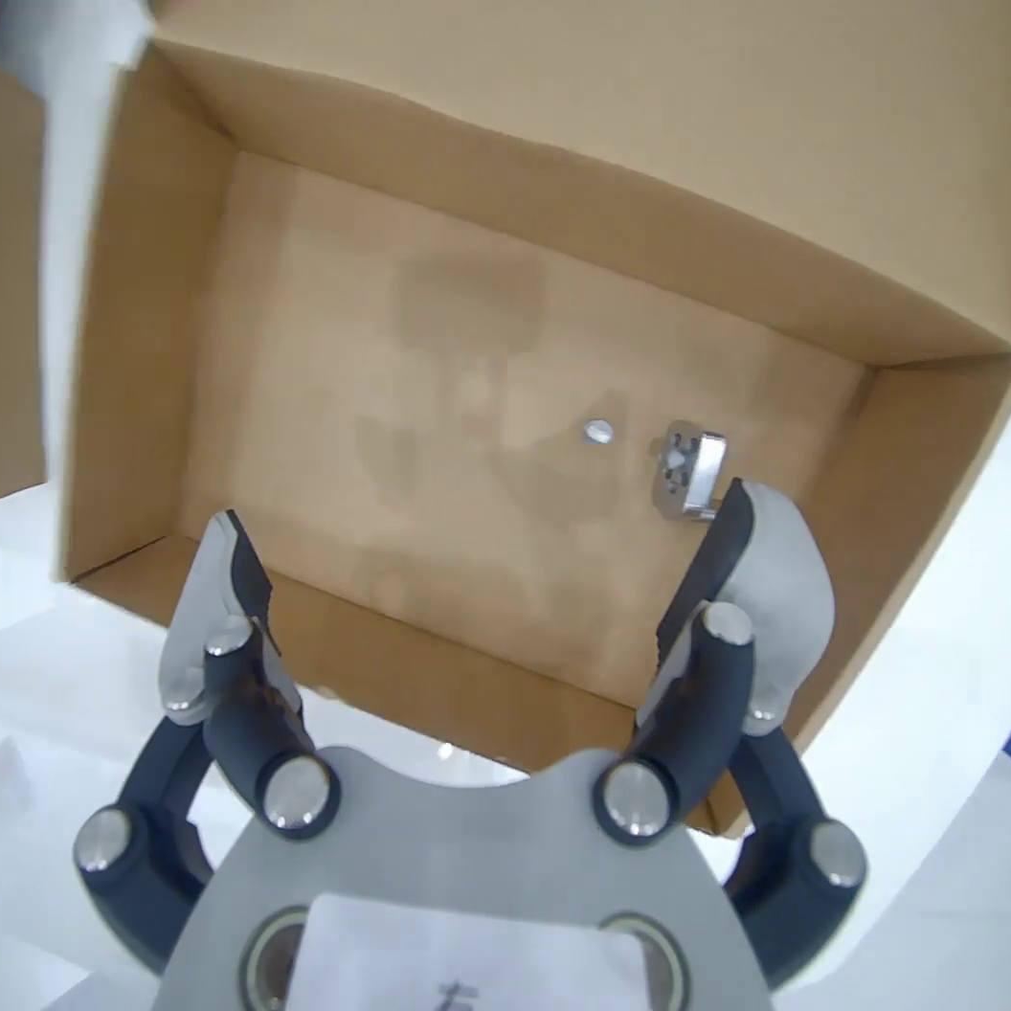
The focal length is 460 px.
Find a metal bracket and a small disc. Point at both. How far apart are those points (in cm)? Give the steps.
Metal bracket: at (689, 469), depth ≈ 19.7 cm
Small disc: at (597, 431), depth ≈ 21.4 cm
Offset across the image ≈ 3.9 cm
Depth offset = 21.4 - 19.7 = 1.7 cm
Distance = √(offset across the image² + depth offset²) = √(3.9² + 1.7²) = 4.3 cm
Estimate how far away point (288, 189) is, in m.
0.204
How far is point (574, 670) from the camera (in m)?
0.247
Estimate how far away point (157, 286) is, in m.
0.183
